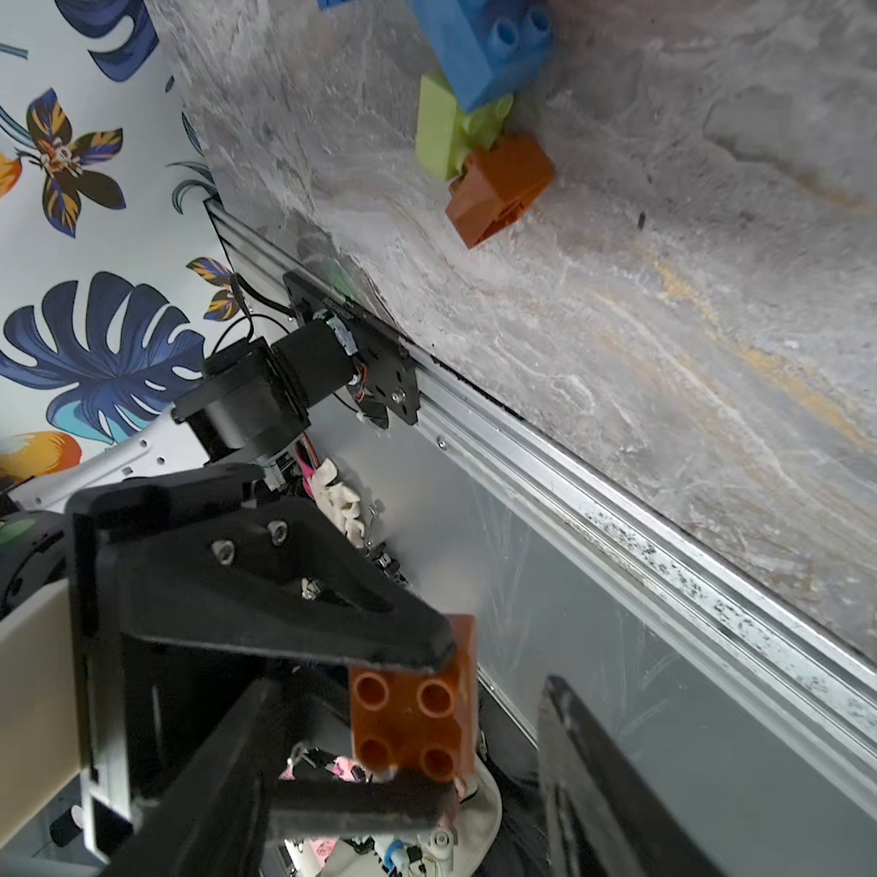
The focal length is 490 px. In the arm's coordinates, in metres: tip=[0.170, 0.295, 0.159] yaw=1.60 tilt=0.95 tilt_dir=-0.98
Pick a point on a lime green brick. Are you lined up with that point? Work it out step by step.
Lime green brick: at (454, 132)
Spot straight below the gripper: (788, 334)
Offset right in the image ≈ -0.127 m
Offset up in the image ≈ 0.024 m
Image right, in the arm's axes = (cos(yaw), sin(yaw)) = (cos(1.60), sin(1.60)) = (-0.029, 1.000)
Image up, in the arm's axes = (-sin(yaw), cos(yaw)) = (-1.000, -0.029)
Move = offset right * image right + offset up * image up = -0.127 * (-0.029, 1.000) + 0.024 * (-1.000, -0.029) = (-0.020, -0.128) m
Goal = tip + move = (0.170, 0.295) + (-0.020, -0.128) = (0.150, 0.167) m
Length of the move = sqrt((-0.020)^2 + (-0.128)^2) = 0.130 m
Lined up (within 0.02 m)? 0.130 >= 0.02, so no
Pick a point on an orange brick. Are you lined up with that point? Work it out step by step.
Orange brick: at (414, 717)
Spot straight below the gripper: (788, 334)
Offset right in the image ≈ -0.002 m
Offset up in the image ≈ -0.021 m
Image right, in the arm's axes = (cos(yaw), sin(yaw)) = (cos(1.60), sin(1.60)) = (-0.029, 1.000)
Image up, in the arm's axes = (-sin(yaw), cos(yaw)) = (-1.000, -0.029)
Move = offset right * image right + offset up * image up = -0.002 * (-0.029, 1.000) + (-0.021) * (-1.000, -0.029) = (0.021, -0.001) m
Goal = tip + move = (0.170, 0.295) + (0.021, -0.001) = (0.191, 0.294) m
Length of the move = sqrt(0.021^2 + (-0.001)^2) = 0.021 m
Lined up (within 0.02 m)? 0.021 >= 0.02, so no
